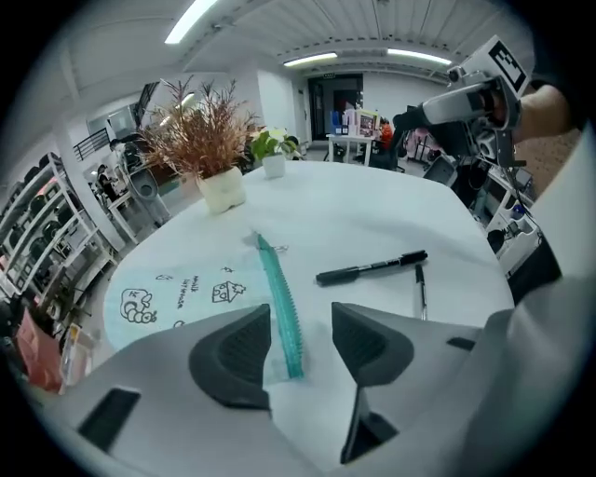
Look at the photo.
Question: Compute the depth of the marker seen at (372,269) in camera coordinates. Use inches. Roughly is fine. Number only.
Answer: 6

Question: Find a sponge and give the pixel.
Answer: not in view

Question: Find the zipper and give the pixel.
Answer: (277,303)

